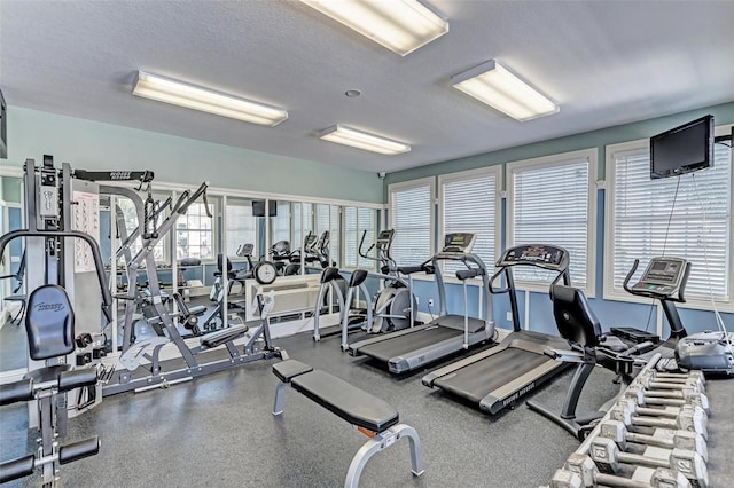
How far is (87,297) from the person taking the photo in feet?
10.6

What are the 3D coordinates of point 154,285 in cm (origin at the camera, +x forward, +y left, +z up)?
(357, 218, -43)

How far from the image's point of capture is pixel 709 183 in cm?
356

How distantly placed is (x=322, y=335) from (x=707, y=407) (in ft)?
14.5

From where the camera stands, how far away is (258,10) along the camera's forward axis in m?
2.01

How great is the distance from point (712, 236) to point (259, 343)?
17.6 feet

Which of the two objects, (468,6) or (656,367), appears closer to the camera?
(468,6)

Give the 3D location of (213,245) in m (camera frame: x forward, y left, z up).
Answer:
(4.92, 2.17, -0.02)

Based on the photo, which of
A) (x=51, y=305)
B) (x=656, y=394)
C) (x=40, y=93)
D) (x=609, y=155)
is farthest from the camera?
(x=609, y=155)

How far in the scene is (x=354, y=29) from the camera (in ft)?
6.63

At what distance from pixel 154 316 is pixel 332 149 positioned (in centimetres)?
319

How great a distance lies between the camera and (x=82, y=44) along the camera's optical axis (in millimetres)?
2330

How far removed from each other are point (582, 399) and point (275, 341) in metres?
3.87

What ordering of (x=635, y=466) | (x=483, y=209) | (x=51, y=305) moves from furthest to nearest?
(x=483, y=209)
(x=51, y=305)
(x=635, y=466)

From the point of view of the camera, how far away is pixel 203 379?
368 centimetres

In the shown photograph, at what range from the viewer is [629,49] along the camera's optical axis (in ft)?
8.06

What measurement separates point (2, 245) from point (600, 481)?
9.99 ft

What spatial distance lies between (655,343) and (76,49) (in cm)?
532

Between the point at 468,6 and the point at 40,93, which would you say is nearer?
the point at 468,6

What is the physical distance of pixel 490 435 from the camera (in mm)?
2648

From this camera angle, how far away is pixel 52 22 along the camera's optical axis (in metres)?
2.09

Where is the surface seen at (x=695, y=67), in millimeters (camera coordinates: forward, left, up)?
(2707, -2558, 1379)
